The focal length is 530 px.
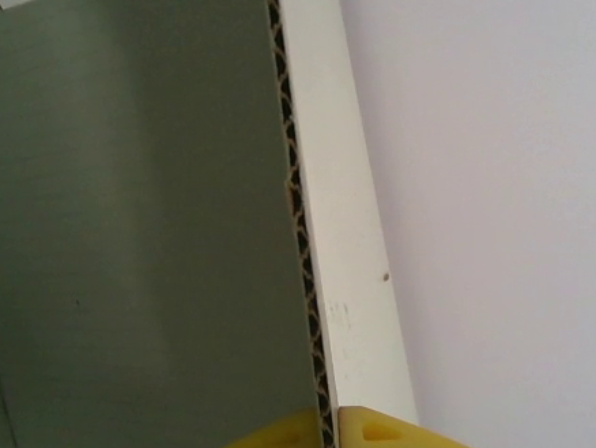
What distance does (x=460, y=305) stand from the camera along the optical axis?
19.51 inches

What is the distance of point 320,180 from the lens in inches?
15.02

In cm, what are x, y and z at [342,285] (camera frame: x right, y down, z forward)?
(3.4, 4.7, 40.3)

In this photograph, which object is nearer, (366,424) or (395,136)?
(366,424)

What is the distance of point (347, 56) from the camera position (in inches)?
18.21

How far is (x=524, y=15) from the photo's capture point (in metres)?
0.398

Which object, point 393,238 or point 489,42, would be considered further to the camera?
point 393,238

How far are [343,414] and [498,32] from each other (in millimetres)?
400

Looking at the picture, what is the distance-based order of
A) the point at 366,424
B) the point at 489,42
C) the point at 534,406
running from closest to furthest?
the point at 366,424 < the point at 489,42 < the point at 534,406

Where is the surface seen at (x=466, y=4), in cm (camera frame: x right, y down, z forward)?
(13.2, -17.2, 41.2)

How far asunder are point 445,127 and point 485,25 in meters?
0.085

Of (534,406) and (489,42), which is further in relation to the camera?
(534,406)

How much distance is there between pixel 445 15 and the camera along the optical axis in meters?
0.421

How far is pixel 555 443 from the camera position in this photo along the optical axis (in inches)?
19.68

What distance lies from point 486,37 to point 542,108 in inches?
2.81

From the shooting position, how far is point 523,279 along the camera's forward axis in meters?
0.463

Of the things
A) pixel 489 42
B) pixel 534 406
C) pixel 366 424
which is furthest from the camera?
pixel 534 406

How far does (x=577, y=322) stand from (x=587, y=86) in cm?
20.2

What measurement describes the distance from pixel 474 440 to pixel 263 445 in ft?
1.745

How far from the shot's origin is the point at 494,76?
1.379 ft

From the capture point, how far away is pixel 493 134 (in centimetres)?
43.4

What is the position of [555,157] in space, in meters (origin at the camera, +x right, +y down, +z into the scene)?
(0.208, -0.054, 0.420)

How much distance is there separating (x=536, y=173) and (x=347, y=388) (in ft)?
0.762
